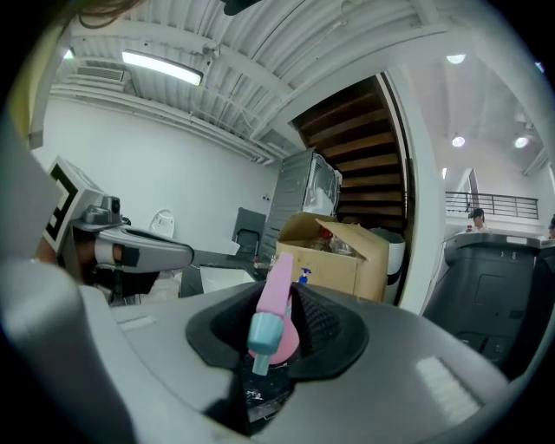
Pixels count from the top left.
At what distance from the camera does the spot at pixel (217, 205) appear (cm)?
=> 240.8 cm
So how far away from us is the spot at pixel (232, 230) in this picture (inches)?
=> 103.2 in
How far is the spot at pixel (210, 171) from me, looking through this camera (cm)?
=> 228.6 cm
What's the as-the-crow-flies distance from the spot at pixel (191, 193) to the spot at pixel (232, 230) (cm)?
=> 107.7 cm
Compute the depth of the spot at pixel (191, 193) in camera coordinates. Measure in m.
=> 2.111 m
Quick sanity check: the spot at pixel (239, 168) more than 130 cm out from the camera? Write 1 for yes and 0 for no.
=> 1
